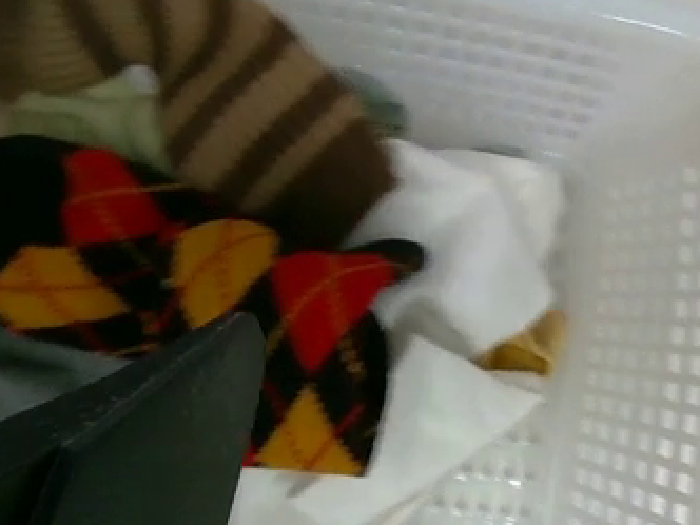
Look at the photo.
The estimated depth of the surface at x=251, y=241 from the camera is 264 millimeters.
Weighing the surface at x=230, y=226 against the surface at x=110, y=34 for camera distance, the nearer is the surface at x=230, y=226.
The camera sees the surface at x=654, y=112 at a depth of 307 millimeters.
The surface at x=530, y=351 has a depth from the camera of 330 millimeters.
